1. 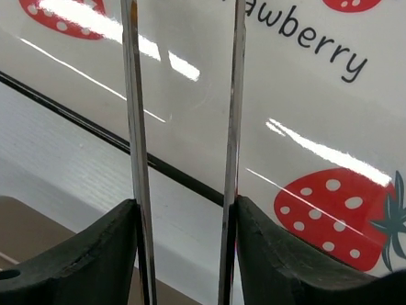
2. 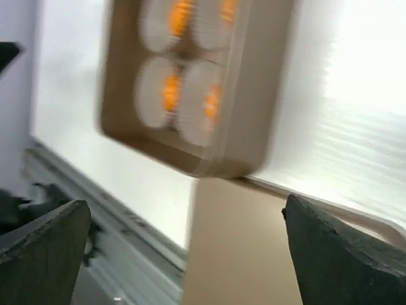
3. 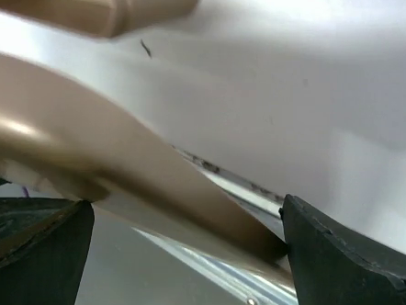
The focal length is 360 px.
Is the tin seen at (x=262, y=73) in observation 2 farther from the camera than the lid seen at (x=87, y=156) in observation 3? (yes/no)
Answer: Yes.
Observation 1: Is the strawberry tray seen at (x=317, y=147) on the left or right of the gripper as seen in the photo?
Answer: Right.
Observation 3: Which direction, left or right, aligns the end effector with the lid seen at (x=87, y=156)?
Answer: Left.
